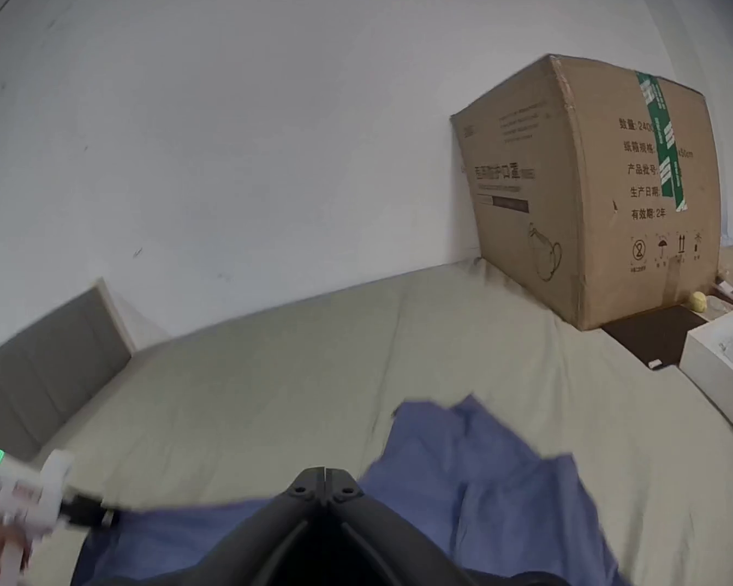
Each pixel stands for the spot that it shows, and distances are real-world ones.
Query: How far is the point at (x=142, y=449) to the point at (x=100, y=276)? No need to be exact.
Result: I get 40 in.
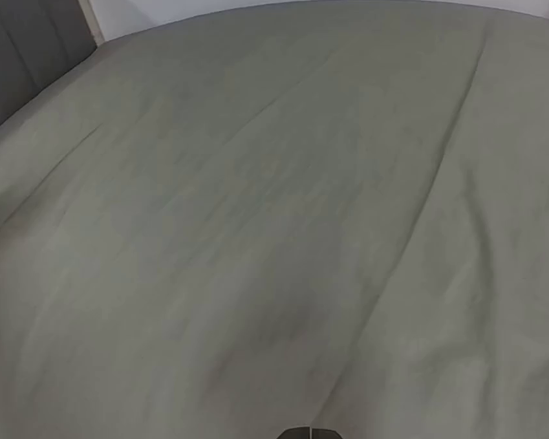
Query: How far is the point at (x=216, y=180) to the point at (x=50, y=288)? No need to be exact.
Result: I get 8 in.
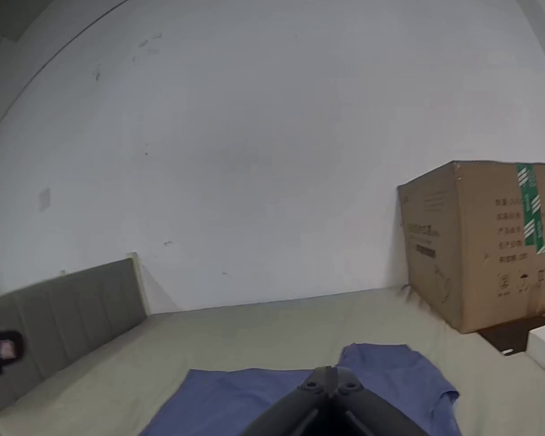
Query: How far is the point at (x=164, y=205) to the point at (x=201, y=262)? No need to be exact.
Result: I get 15 in.
